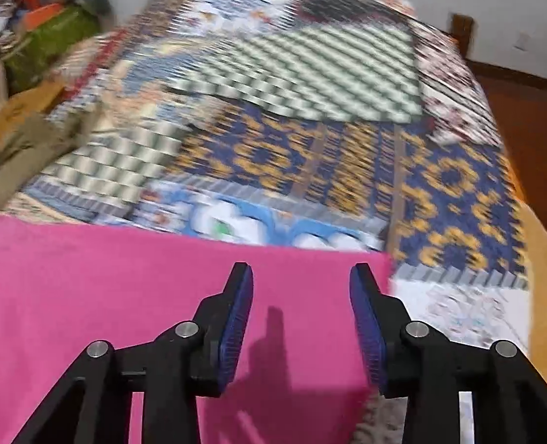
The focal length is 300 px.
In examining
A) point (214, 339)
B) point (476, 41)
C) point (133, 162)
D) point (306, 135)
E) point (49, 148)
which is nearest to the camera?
point (214, 339)

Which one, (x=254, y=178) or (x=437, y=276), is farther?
(x=254, y=178)

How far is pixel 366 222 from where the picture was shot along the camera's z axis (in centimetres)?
20.1

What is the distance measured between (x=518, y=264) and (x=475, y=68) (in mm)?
1552

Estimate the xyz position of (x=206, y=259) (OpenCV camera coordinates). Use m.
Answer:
(-0.041, 0.023, 0.184)

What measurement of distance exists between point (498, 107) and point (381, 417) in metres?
1.472

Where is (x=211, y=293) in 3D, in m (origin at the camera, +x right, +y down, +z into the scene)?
(-0.037, 0.042, 0.171)

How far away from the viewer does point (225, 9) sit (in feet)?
1.454

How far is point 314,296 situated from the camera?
0.165 meters

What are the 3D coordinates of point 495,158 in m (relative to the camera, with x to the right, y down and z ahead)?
(0.183, -0.049, 0.198)

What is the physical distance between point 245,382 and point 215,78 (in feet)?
0.954

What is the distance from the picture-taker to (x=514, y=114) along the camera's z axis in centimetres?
100.8

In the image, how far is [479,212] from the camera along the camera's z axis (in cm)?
17.6

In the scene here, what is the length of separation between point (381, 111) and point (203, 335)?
26.5 cm

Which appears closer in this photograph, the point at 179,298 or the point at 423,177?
the point at 179,298

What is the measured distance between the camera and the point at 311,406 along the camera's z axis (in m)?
0.134

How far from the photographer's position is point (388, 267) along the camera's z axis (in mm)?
171

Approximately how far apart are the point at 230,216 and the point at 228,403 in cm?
12.2

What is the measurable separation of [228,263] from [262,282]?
0.025 meters

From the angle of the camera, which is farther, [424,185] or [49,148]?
[49,148]

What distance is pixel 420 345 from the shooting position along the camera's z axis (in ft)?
0.229

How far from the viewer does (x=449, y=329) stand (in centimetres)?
14.7

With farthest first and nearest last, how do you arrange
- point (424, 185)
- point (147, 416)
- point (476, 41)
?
1. point (476, 41)
2. point (424, 185)
3. point (147, 416)
